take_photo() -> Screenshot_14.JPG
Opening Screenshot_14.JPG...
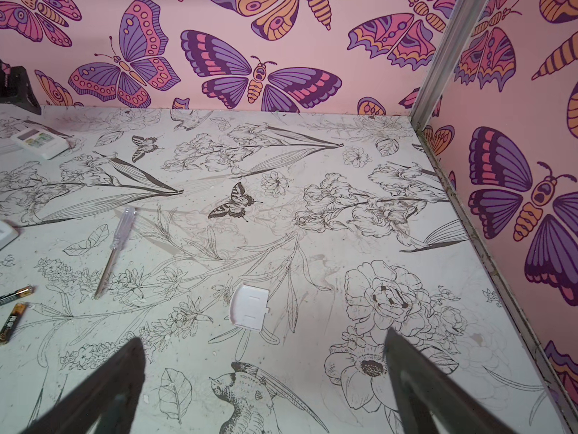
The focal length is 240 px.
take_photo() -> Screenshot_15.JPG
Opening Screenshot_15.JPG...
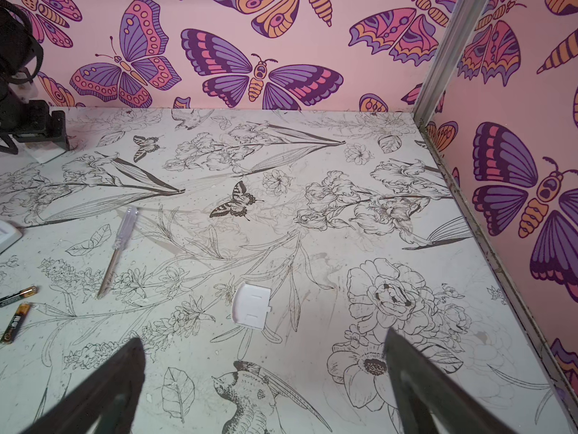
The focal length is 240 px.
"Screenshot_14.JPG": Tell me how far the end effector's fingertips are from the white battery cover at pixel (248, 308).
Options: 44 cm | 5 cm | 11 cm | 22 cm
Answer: 22 cm
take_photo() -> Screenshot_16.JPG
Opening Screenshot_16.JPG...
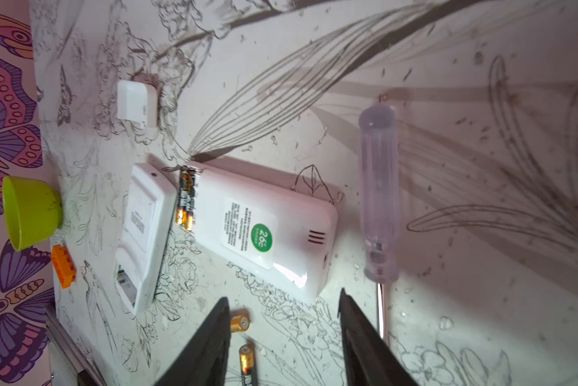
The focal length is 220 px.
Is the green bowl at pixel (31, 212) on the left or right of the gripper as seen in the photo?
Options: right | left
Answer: left
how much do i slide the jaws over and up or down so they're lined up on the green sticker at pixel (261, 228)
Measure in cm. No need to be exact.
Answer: left: 1 cm / up: 1 cm
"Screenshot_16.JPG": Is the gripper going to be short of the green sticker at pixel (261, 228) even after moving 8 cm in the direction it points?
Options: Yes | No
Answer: No
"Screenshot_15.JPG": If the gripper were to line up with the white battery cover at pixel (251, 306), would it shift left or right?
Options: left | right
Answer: left
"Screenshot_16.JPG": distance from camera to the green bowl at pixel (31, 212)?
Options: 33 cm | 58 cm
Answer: 33 cm
